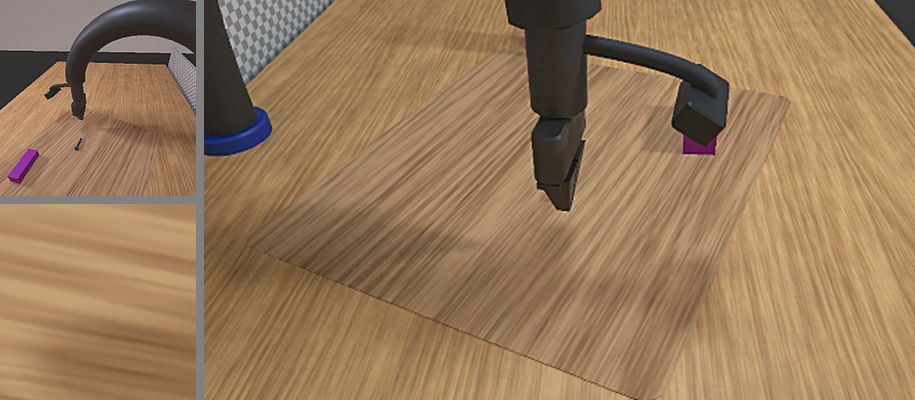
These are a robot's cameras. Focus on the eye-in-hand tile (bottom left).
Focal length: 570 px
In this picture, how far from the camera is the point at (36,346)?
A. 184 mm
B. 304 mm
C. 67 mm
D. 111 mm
A. 184 mm
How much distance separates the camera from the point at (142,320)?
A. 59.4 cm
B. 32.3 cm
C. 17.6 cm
C. 17.6 cm
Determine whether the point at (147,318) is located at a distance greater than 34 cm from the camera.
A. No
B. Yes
A. No
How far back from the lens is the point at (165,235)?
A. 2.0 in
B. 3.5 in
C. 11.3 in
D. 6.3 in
D. 6.3 in
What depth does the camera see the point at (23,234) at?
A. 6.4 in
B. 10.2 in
A. 6.4 in
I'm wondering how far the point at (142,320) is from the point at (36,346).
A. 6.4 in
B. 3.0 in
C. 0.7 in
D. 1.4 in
D. 1.4 in
